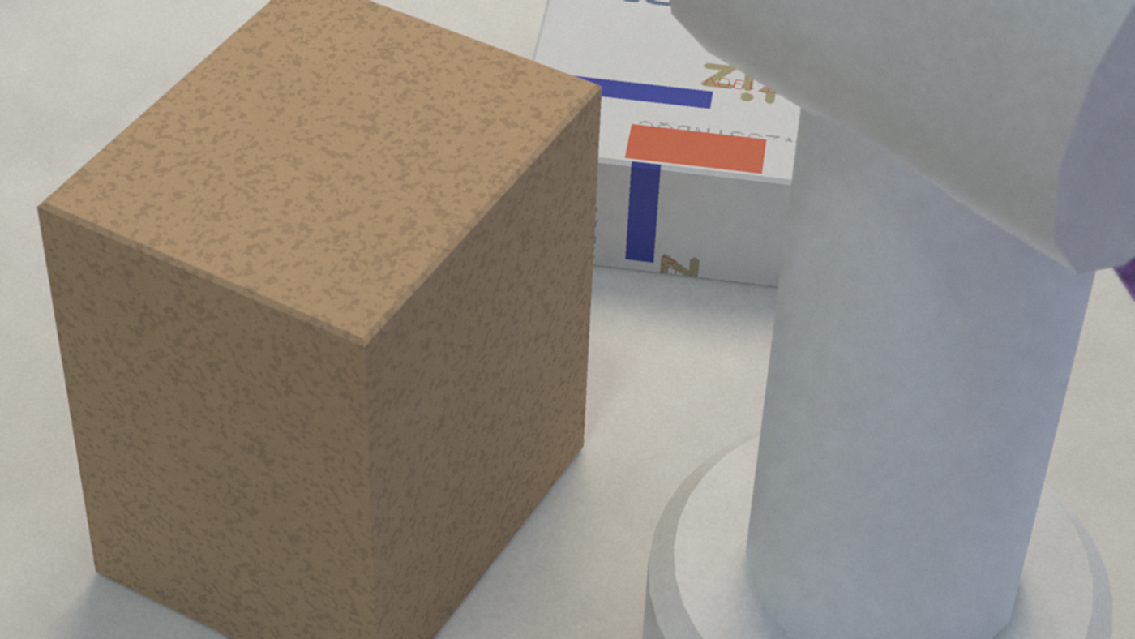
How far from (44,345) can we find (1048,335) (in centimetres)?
22.3

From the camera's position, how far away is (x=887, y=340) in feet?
1.09

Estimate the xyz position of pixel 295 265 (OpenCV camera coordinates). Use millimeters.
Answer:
(-41, -8, 364)

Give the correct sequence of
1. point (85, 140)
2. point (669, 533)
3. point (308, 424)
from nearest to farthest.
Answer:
point (308, 424) < point (669, 533) < point (85, 140)

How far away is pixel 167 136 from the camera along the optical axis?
385 millimetres

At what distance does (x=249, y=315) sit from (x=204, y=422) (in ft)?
0.10

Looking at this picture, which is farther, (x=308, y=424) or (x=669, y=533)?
(x=669, y=533)

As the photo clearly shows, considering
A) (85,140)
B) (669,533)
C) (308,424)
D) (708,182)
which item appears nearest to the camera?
(308,424)

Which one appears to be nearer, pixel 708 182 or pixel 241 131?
pixel 241 131

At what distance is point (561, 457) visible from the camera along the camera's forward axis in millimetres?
450

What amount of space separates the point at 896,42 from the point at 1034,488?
0.320 ft

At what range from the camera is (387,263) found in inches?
14.36

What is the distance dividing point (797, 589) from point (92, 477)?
0.12 meters

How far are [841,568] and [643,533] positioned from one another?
0.08 metres

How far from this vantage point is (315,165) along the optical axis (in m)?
0.38

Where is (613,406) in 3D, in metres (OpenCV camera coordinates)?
(0.009, 0.017, 0.468)

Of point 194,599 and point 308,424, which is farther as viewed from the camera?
point 194,599

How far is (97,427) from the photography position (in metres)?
0.40

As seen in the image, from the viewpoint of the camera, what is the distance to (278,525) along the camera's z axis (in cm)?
39.3

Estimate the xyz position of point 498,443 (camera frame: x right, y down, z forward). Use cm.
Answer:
(-1.2, 2.2, 41.7)

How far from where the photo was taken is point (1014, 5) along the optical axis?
0.916 feet

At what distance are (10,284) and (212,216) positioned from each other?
131 mm

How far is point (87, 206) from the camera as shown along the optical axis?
372 mm
